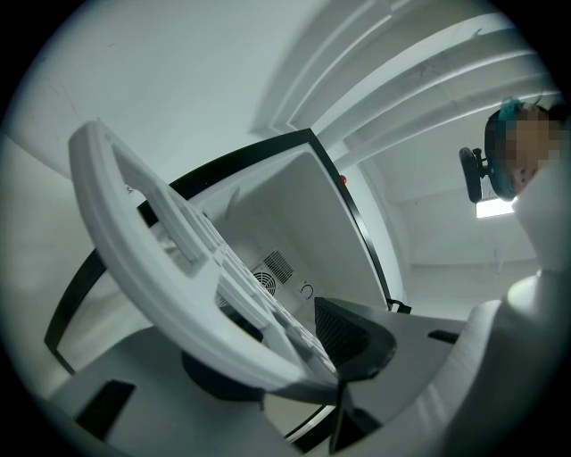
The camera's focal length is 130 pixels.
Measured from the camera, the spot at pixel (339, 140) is 78.7 cm away.
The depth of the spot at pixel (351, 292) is 28.7 cm.
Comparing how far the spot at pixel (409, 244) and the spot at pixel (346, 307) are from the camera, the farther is the spot at pixel (409, 244).
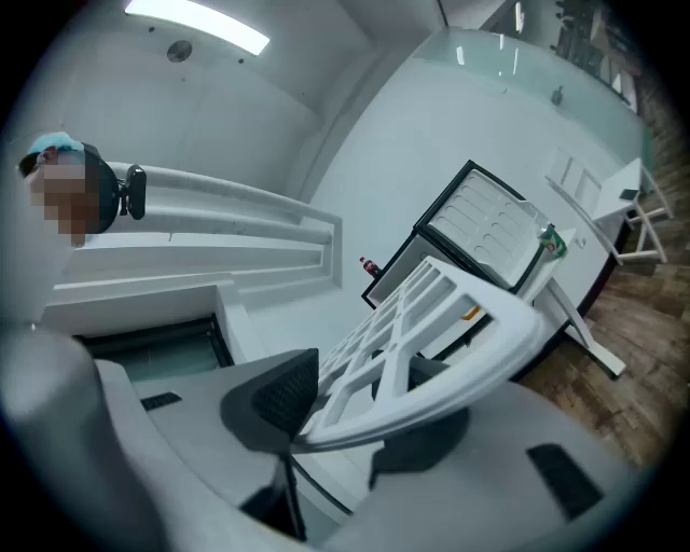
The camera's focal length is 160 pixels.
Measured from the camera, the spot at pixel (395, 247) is 116.1 cm away.
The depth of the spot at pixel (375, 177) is 123.2 cm.
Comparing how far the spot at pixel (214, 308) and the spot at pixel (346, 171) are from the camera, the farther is the spot at pixel (346, 171).
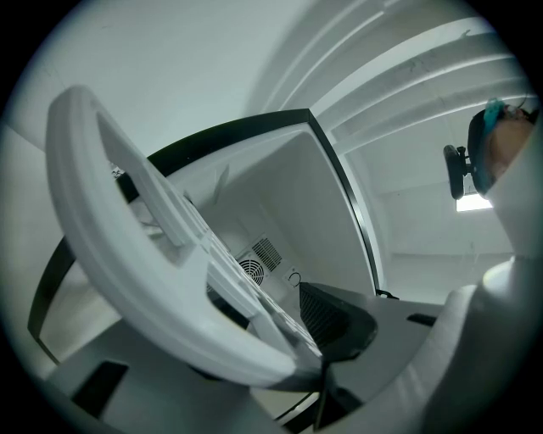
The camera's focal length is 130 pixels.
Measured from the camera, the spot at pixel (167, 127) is 33.8 cm away.
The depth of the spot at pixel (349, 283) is 23.9 cm.
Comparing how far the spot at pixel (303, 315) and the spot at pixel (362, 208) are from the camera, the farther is the spot at pixel (362, 208).
